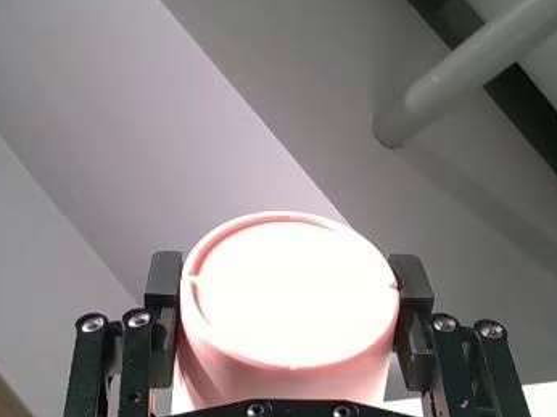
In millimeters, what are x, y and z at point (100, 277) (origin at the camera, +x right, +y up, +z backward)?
(-295, -114, -1036)

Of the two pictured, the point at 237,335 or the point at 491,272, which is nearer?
the point at 237,335

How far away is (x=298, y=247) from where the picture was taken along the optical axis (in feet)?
0.545

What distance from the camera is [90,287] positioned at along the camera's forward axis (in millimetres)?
1025

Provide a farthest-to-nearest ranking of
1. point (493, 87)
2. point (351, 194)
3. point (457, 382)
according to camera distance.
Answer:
point (493, 87) → point (351, 194) → point (457, 382)

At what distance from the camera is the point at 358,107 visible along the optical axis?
29.16 inches

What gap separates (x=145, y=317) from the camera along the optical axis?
14.9 cm

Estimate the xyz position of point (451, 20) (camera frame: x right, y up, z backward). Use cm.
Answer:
(24.2, 26.5, -90.1)

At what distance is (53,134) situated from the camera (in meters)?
0.919

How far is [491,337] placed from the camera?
0.147m

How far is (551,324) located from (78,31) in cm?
65.7

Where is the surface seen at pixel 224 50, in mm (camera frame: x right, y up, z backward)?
(-58, 166, -664)

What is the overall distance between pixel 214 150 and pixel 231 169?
29mm

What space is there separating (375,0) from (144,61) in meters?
0.341

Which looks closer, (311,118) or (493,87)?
(311,118)

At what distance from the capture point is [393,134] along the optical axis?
718mm

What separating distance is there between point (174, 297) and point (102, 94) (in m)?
0.690

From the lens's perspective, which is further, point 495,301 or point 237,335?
point 495,301

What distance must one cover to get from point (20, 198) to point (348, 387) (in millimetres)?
967

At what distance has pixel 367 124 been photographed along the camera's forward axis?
73.5 centimetres

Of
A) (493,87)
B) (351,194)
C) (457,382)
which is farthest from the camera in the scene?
(493,87)

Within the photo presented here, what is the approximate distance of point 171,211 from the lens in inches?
32.88
